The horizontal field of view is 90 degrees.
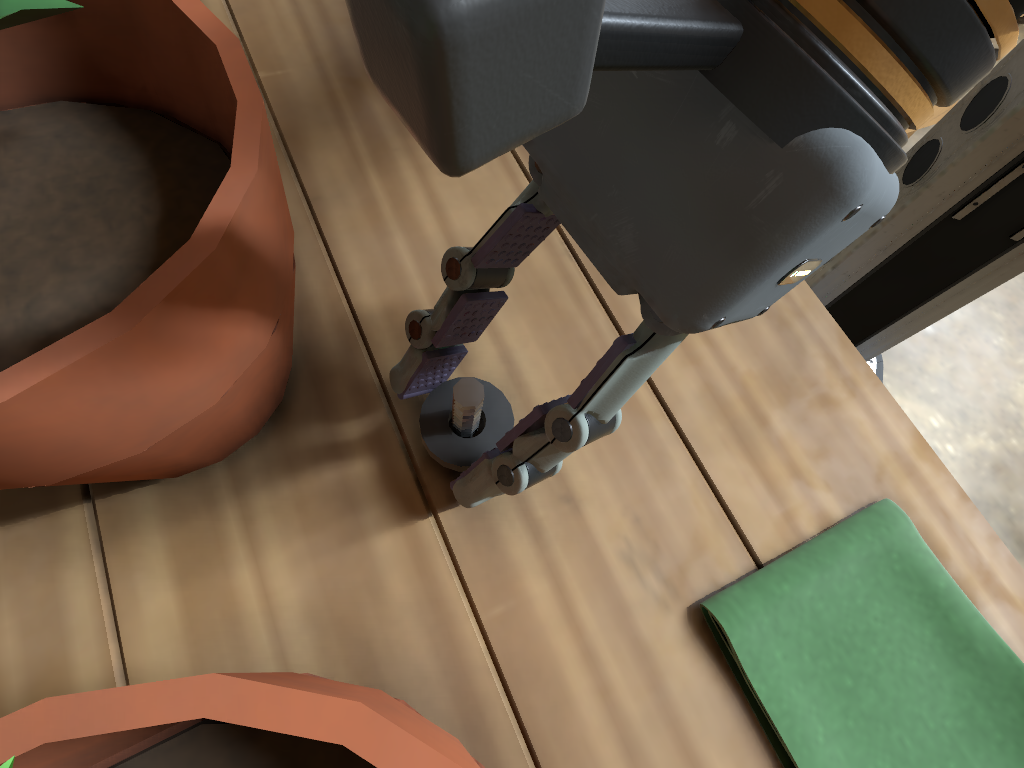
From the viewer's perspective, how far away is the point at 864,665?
0.211 metres

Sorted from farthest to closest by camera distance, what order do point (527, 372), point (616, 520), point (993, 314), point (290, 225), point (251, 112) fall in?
1. point (993, 314)
2. point (527, 372)
3. point (616, 520)
4. point (290, 225)
5. point (251, 112)

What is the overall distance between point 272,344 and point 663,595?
0.179m

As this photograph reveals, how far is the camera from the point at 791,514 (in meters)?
0.236

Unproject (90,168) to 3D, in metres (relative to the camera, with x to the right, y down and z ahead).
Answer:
(-0.135, -0.069, 0.166)

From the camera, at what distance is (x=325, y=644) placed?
0.193 meters

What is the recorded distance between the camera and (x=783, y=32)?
0.282 ft

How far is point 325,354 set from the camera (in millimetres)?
239

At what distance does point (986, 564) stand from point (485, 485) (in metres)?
0.238

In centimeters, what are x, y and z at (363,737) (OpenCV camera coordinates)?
(-2.3, 5.5, 8.1)

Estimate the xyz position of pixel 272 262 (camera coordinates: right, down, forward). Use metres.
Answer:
(-0.067, -0.034, 0.145)

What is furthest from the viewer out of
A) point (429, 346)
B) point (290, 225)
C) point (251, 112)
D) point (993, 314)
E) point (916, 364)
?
point (993, 314)

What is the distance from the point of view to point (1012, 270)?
707 mm

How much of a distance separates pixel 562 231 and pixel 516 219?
136 millimetres

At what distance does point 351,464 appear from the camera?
221 mm

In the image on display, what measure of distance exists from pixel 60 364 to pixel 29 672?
0.155 m

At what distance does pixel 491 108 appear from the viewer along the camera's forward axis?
0.060 meters

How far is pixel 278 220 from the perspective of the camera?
0.146m

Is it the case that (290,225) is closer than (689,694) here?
Yes

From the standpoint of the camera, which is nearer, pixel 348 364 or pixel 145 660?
pixel 145 660

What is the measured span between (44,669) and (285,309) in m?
0.153

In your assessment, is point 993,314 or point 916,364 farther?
point 993,314

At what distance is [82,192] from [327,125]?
16.1 centimetres
